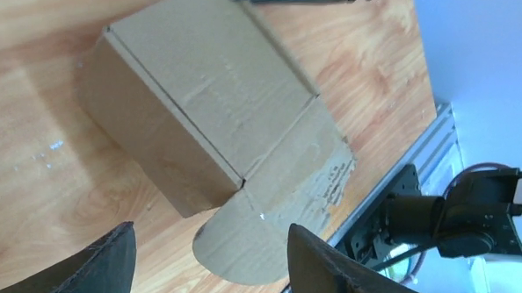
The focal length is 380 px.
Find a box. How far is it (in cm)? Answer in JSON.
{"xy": [200, 95], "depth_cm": 19.8}
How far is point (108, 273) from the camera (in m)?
0.108
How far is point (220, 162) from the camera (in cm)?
19.1
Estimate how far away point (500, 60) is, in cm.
58.4
